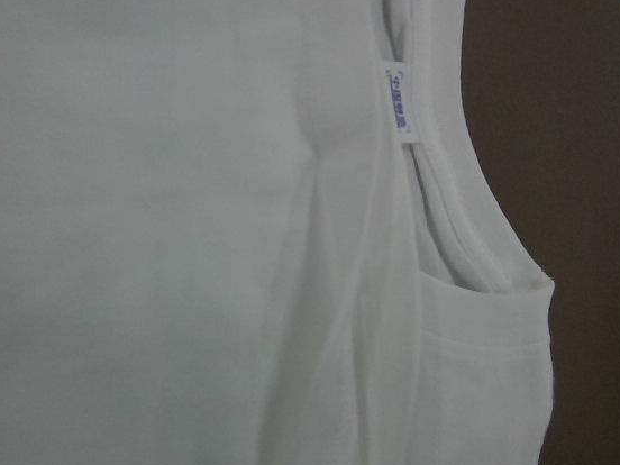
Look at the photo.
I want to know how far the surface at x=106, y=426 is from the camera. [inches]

Approx. 5.6 inches.

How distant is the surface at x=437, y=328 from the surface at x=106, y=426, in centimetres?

Approx. 11.5 centimetres.

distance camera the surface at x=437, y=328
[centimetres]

Approx. 19.1 centimetres.

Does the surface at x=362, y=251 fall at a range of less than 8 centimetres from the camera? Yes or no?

No.

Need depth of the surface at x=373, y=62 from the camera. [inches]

Approx. 7.3 inches.

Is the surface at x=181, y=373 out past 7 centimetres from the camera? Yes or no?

Yes.

